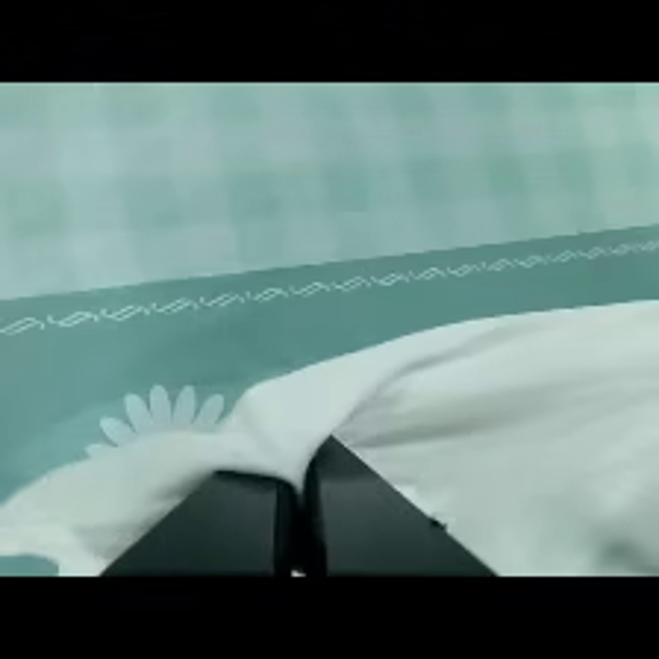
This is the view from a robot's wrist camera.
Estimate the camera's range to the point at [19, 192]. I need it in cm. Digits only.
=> 46.6
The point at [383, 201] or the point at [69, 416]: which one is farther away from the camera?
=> point at [383, 201]
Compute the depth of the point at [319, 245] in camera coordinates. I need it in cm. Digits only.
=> 53.2
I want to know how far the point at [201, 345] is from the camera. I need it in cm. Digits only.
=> 48.8
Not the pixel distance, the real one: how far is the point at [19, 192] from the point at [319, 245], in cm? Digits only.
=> 21.1
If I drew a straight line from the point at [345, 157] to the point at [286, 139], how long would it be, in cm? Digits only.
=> 4.9
